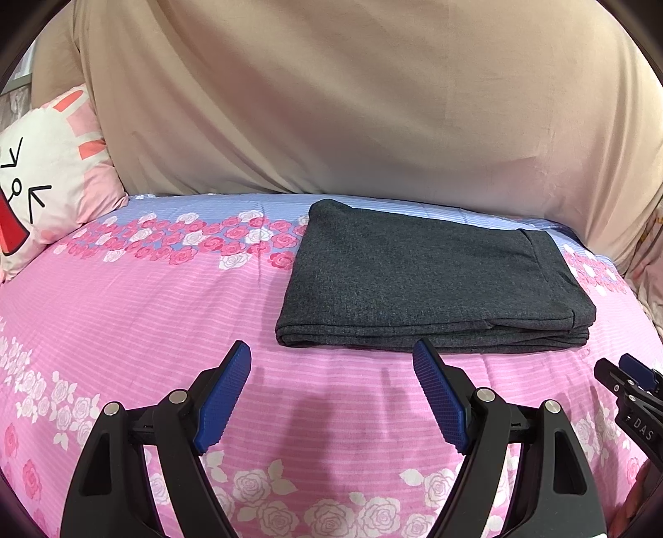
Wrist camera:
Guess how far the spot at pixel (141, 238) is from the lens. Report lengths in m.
0.285 metres.

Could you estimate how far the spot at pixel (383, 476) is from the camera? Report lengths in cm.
10.7 centimetres.

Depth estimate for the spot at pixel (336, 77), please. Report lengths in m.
0.229 metres.

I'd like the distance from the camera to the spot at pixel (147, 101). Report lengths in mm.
251 millimetres.

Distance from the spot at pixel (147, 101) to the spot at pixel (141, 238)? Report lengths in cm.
22.9 centimetres.

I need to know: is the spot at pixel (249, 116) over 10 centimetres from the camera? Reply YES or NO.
YES.

